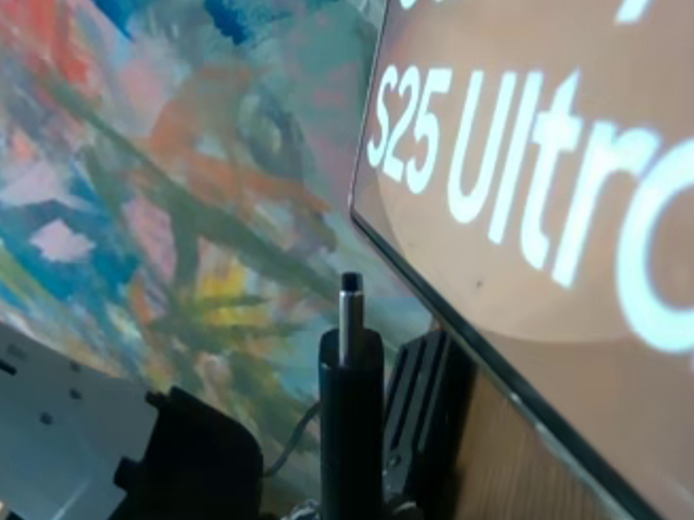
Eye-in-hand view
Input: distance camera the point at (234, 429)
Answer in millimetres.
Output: Around 332 millimetres.
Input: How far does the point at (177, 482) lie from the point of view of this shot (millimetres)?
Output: Roughly 300 millimetres.
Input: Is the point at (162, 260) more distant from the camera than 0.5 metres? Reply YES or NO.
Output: YES.
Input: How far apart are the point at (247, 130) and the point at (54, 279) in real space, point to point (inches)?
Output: About 24.7 inches, straight-line.
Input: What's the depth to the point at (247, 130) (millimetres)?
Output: Looks like 916 millimetres.
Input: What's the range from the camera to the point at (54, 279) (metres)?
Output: Its depth is about 1.319 metres.
